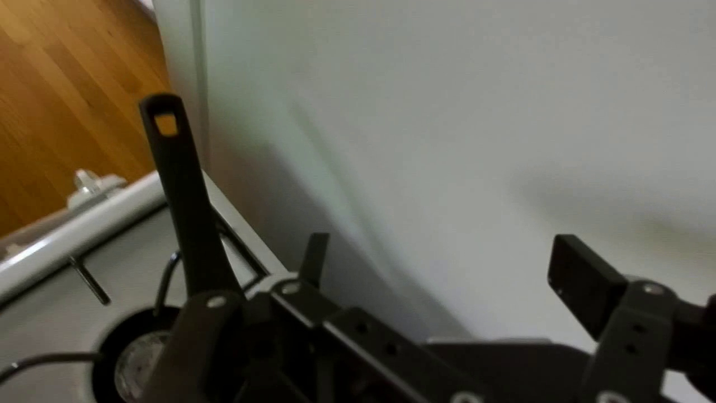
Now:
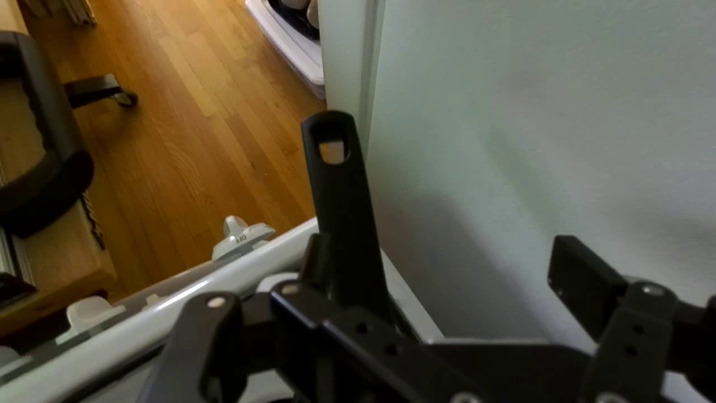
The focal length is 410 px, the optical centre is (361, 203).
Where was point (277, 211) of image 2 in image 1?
[125, 154]
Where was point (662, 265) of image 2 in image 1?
[387, 190]
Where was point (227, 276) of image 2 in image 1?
[86, 223]
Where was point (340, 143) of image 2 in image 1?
[172, 117]
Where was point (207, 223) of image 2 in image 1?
[40, 169]
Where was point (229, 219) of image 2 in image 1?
[80, 173]
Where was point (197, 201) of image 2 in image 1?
[22, 145]
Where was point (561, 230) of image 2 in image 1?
[341, 171]
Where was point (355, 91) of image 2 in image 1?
[190, 52]
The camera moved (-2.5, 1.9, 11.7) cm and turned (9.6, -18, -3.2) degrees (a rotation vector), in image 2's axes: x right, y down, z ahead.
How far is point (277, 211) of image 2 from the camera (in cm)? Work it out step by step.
In image 1: (125, 154)
Lens distortion: small
Corrected for the turn = (125, 154) rotated by (-9.6, 18, 3.2) degrees = (276, 217)
Disparity in y = 217 - 211 = 6 px, too small to triangulate
Depth ≈ 138.5 cm
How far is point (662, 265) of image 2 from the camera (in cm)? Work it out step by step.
In image 1: (387, 190)
Lens distortion: small
Corrected for the turn = (387, 190) rotated by (-9.6, 18, 3.2) degrees = (523, 267)
Disparity in x = 523 - 662 = -139 px
Pixels from centre = 523 - 361 = 162 px
Depth = (focal length × move right - pixels from centre × move ahead) / disparity = (410 × (-2.5) - 162 × 11.7) / (-139) = (-1025 - 1895.4) / (-139) = -2920.4 / (-139) = 21.0 cm
